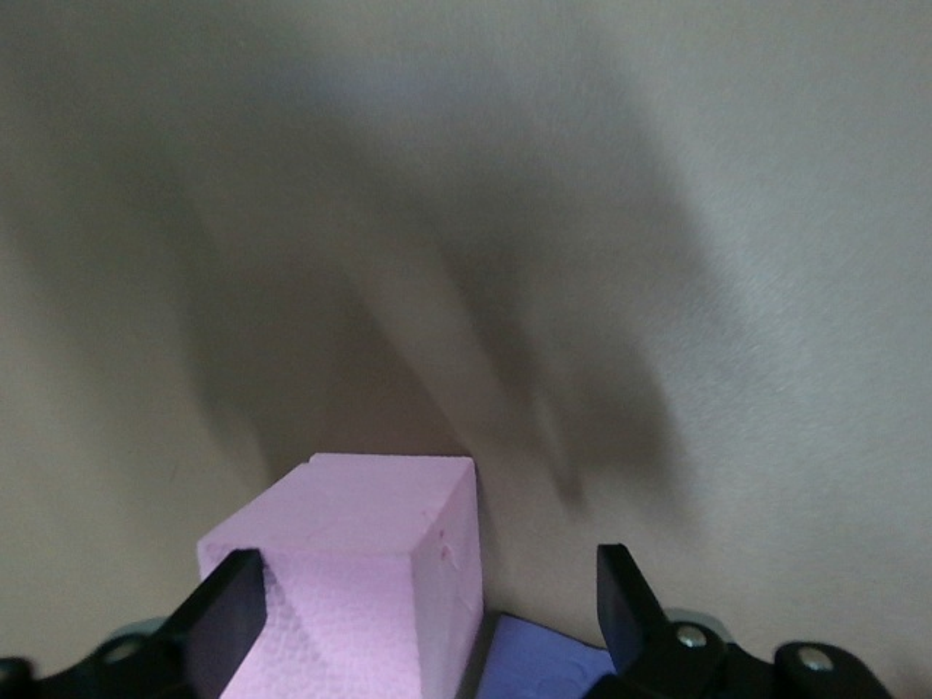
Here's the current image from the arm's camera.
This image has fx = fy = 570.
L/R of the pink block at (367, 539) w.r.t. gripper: left
